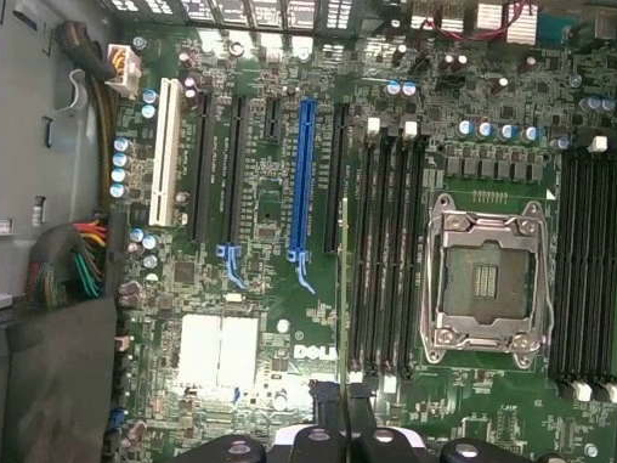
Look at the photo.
the empty processor socket at (486, 276) depth (from camera): 290 mm.
farther one between point (423, 150) and point (21, 374): Point (423, 150).
dist point (423, 150) to the empty processor socket at (486, 276): 86 mm.
camera-to-point (21, 178) distance: 213 mm.
